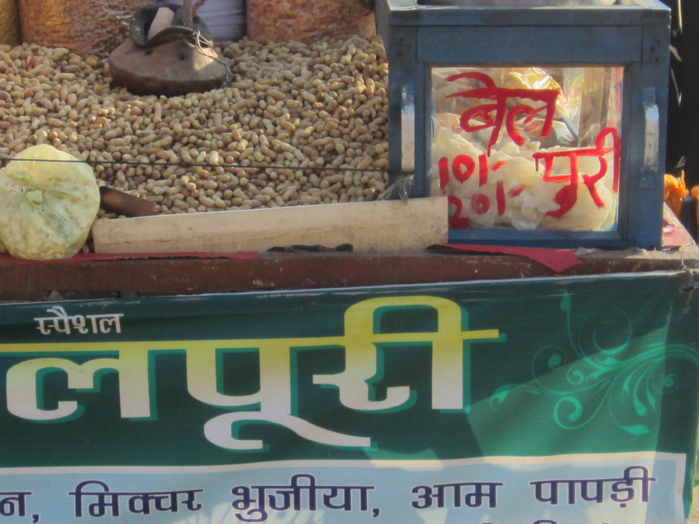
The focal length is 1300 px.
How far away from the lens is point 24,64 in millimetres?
2686

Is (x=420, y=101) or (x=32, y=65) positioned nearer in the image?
(x=420, y=101)

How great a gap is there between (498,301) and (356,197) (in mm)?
380

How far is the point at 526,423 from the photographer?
225cm

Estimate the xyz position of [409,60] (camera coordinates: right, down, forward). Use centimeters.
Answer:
(10, -34, 223)

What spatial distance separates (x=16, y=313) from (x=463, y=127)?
0.88 m

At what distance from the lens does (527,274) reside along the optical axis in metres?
2.23

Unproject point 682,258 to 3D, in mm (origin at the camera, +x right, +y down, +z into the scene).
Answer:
(552, -7, 2279)

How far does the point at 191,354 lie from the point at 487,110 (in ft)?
2.30

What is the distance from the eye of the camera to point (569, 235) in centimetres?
234

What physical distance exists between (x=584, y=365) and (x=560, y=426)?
11 cm

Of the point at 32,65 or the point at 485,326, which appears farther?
the point at 32,65

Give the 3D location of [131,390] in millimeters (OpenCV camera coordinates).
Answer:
(-362, 216, 2148)

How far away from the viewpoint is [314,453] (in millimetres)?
2212

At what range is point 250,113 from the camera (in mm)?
2586

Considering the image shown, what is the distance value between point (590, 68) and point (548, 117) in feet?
0.69

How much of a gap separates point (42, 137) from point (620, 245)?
1.09 meters

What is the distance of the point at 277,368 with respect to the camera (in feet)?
7.12

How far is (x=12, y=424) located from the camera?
7.01 ft

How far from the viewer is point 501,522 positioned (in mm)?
2279
